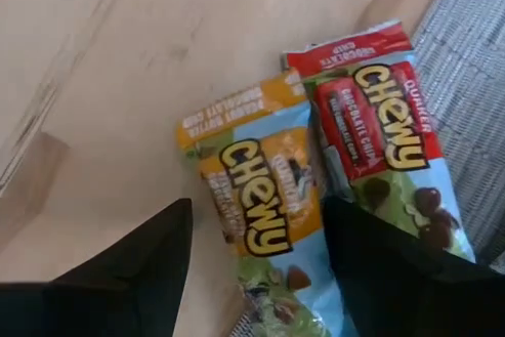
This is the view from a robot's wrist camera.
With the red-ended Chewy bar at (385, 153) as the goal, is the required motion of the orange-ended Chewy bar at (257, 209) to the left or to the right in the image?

Right.

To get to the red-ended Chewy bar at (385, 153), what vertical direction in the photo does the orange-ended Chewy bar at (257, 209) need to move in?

Up.

